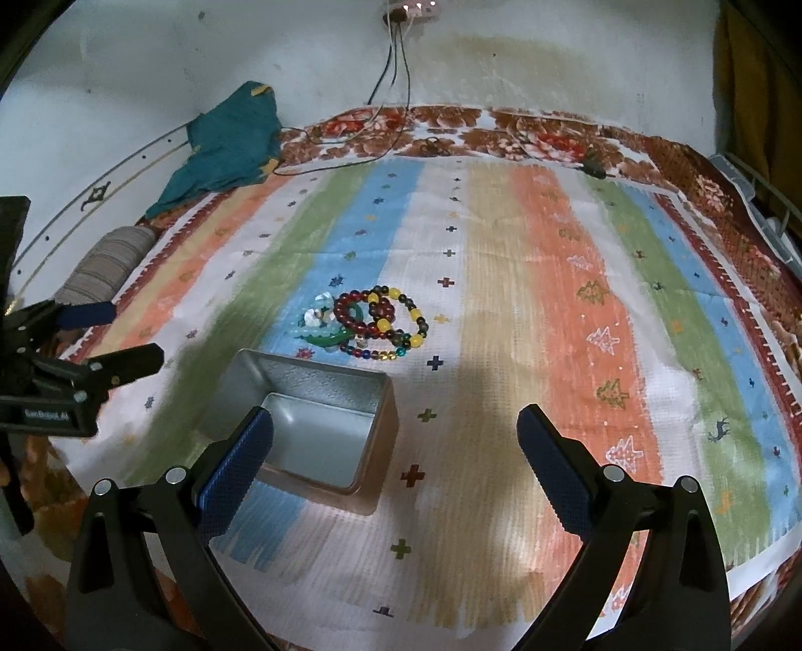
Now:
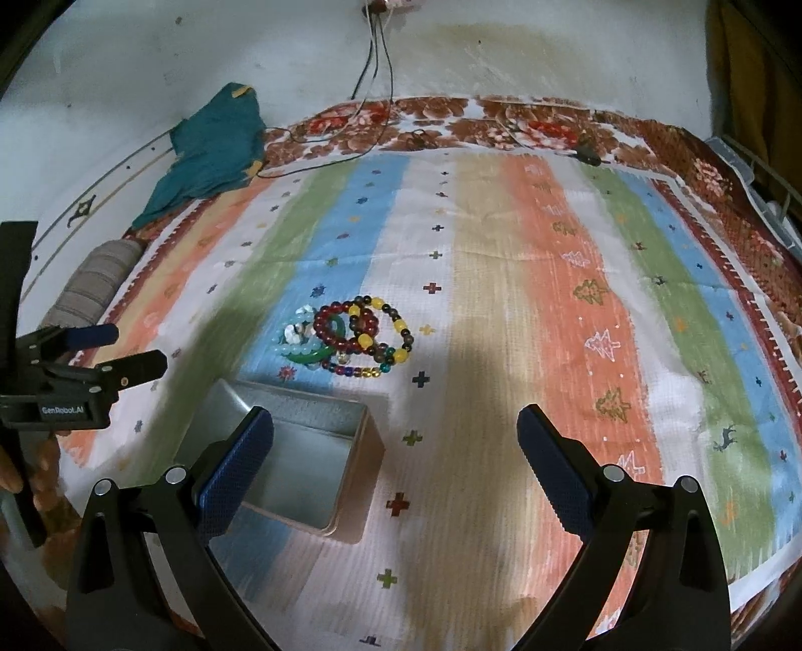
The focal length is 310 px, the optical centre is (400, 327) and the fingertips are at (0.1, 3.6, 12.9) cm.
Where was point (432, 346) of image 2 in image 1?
[446, 333]
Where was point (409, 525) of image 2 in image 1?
[424, 495]
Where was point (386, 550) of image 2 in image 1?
[400, 519]
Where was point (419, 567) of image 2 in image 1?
[433, 537]
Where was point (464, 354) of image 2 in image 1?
[476, 343]
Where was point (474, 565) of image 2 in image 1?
[485, 537]
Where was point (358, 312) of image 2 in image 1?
[376, 299]
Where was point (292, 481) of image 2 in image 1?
[308, 456]
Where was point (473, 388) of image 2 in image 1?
[483, 373]
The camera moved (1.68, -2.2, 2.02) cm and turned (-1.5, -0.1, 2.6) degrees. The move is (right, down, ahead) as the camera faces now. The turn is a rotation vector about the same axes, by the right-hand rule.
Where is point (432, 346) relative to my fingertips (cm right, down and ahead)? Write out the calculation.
In image 1: (446, 333)
Lens distortion: small
Corrected for the turn = (446, 333) rotated by (1.5, 0.1, -2.6) degrees = (447, 323)
Parallax in y = 323 − 346 = -23 px
Pixels from centre = 323 − 327 = -4 px
Depth = (focal length × move down − pixels from centre × move ahead) ÷ parallax = (310 × (-2.2) − (-4) × 2.02) ÷ (-23) = (-682 − (-8.08)) ÷ (-23) = -673.92 ÷ (-23) = 29.3 cm
Right of the camera = (x − centre x) × depth ÷ focal length = (432 − 400) × 29.3 ÷ 310 = 3.0 cm
Down from the camera = (y − centre y) × depth ÷ focal length = (346 − 327) × 29.3 ÷ 310 = 1.8 cm
Offset = (right, down, depth) − fingertips = (3.0, 1.8, 29.3) − (0.1, 3.6, 12.9) = (2.9, -1.8, 16.4) cm
Would closing now pinch that exact spot? no
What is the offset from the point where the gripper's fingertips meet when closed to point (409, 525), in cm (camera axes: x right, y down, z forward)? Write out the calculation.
In image 1: (424, 495)
Lens distortion: too large to triangulate
Depth ≈ 18.9 cm
Right of the camera ≈ 0.7 cm
Down from the camera ≈ 14.2 cm
Offset = (right, down, depth) − fingertips = (0.7, 14.2, 18.9) − (0.1, 3.6, 12.9) = (0.6, 10.6, 6.0) cm
Would closing now pinch that exact spot? no
